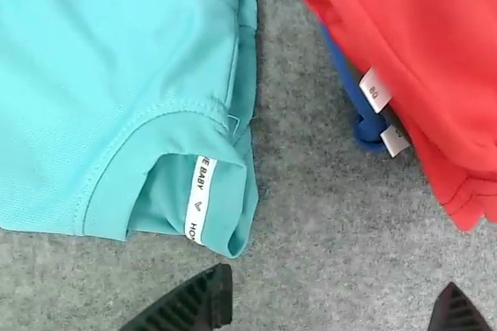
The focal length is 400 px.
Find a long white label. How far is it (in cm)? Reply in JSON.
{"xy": [196, 200], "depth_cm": 19.7}
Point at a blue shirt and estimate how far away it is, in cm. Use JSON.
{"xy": [362, 128], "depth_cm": 20.0}
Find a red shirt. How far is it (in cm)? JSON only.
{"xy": [445, 80], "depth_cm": 15.4}
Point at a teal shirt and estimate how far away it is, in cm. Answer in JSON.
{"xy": [76, 105], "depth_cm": 19.9}
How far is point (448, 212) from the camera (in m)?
0.184
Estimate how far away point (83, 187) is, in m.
0.197
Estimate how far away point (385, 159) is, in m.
0.229
